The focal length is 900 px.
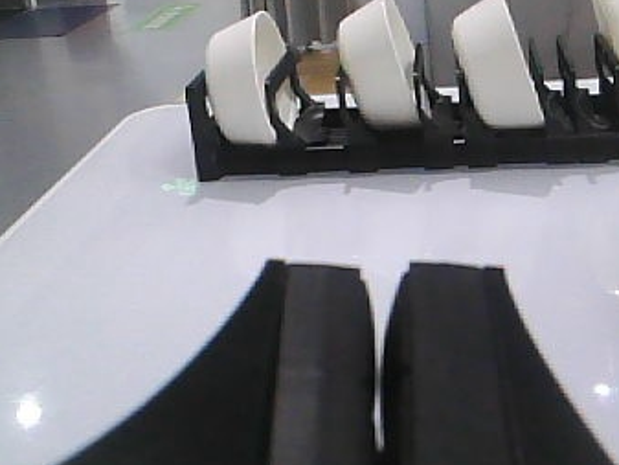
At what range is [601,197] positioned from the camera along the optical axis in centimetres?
62.4

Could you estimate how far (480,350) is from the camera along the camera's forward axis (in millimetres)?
96

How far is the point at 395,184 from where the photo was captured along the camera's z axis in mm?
684

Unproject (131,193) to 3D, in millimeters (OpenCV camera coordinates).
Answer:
(-140, -31, 727)

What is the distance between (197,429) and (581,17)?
1.432 metres

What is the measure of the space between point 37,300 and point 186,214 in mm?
134

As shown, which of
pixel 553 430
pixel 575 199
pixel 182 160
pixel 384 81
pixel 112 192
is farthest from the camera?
pixel 182 160

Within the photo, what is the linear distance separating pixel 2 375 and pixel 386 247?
237 mm

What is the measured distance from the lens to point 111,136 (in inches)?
33.91

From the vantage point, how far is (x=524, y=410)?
8.8cm

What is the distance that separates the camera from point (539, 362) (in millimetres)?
95

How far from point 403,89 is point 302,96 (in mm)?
132

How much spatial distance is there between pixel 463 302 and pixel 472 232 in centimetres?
50.5

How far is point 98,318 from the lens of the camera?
0.554m

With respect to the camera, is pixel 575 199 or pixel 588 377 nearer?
pixel 588 377

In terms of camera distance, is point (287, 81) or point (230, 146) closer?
point (230, 146)

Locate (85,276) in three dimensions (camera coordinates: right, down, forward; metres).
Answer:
(-0.144, 0.027, 0.606)

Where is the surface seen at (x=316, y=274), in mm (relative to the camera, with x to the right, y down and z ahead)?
(1, 5, 110)

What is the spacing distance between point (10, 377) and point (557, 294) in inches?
11.90

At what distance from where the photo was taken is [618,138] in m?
0.667

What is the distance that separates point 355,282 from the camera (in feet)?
0.362

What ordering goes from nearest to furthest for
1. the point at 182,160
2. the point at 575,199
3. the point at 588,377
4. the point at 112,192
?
the point at 588,377, the point at 575,199, the point at 112,192, the point at 182,160

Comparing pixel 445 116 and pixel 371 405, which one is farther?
pixel 445 116
